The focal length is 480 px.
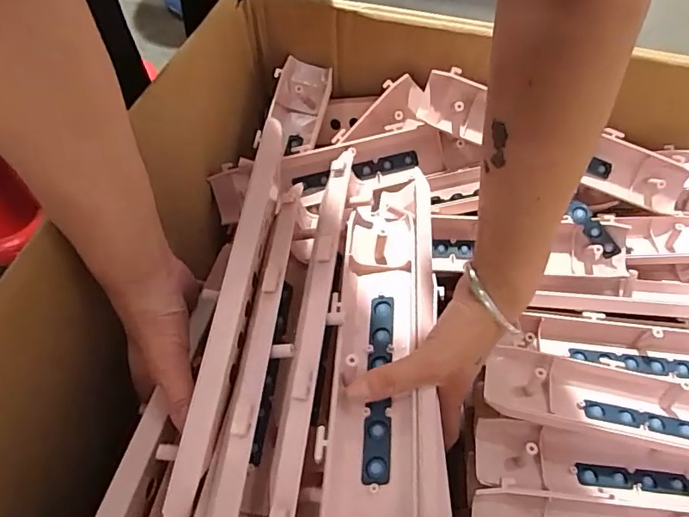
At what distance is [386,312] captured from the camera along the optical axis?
1.142ft

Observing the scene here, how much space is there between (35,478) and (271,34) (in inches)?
16.54

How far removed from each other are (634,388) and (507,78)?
0.251 metres

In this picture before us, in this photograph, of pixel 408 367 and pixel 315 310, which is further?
pixel 315 310

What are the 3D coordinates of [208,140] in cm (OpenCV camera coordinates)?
(-12.2, -11.0, 47.4)

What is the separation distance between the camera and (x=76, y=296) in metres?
0.344

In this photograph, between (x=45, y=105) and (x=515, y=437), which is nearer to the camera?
(x=45, y=105)

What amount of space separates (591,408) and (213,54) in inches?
17.37

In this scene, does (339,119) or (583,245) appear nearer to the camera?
(583,245)

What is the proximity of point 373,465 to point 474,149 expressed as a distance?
0.331m

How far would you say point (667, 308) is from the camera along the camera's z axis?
1.350 ft

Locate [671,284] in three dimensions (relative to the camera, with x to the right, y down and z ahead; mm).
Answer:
(316, 25, 429)

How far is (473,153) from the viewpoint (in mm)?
489

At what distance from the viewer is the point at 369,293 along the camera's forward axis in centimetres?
36.2

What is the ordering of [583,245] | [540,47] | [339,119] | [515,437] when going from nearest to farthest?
[540,47]
[515,437]
[583,245]
[339,119]

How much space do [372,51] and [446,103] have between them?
93mm

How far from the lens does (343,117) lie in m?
0.541

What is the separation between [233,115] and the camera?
505mm

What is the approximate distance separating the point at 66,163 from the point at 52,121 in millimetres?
23

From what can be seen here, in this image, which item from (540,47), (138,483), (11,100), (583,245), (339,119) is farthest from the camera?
(339,119)

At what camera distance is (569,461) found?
0.337 m

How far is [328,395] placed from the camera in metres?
0.297

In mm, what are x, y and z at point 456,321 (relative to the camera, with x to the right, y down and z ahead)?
(73, 40, 300)
